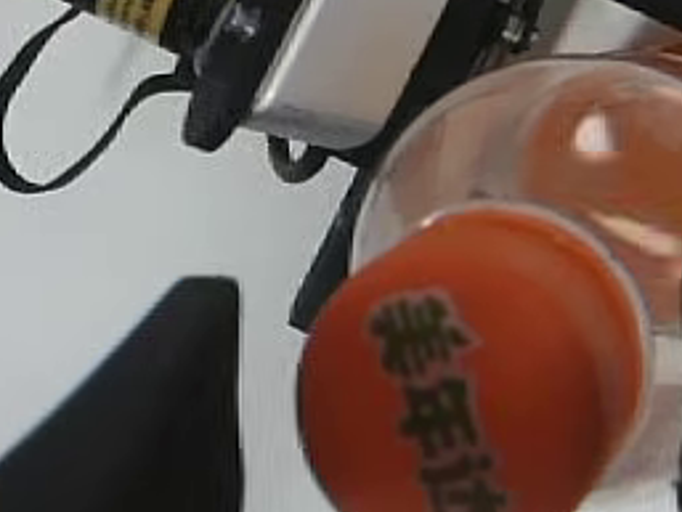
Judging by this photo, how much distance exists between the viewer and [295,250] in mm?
386

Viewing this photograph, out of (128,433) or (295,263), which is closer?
(128,433)

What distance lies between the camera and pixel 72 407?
0.098 metres

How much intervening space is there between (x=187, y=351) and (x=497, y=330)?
0.027 meters

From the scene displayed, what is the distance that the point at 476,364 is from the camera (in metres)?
0.114

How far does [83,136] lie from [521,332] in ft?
1.018

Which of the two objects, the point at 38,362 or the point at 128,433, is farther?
the point at 38,362

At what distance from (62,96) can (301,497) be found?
140 mm

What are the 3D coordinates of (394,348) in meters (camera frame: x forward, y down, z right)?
(0.116, 0.008, 0.005)

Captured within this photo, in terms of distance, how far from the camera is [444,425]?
0.377 ft

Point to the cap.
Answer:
[471, 385]

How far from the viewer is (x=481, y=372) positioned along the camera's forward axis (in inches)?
4.47

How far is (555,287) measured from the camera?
0.381ft

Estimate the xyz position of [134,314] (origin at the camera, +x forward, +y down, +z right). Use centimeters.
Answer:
(40.9, 1.7, -6.2)

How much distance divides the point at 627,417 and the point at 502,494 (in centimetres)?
1.4

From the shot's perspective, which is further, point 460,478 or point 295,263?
point 295,263

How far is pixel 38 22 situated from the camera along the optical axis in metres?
0.404

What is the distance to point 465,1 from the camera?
0.890 feet
